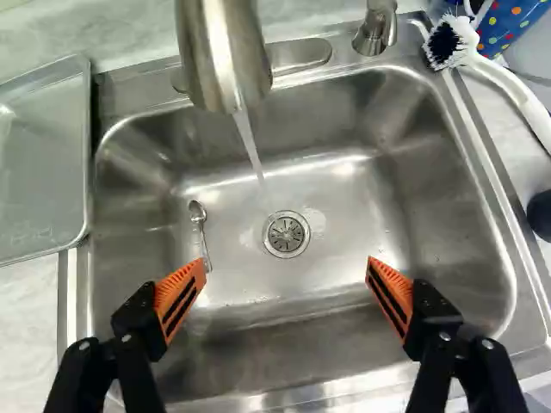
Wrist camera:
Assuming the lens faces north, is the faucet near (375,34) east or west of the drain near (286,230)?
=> East.
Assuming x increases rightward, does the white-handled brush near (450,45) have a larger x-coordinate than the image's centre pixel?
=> Yes.
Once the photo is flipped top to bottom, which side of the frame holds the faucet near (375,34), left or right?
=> Right.
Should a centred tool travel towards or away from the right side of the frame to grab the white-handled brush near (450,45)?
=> Towards.
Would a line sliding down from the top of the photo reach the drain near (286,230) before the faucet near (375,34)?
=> No.
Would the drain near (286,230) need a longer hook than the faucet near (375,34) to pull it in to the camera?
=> Yes.
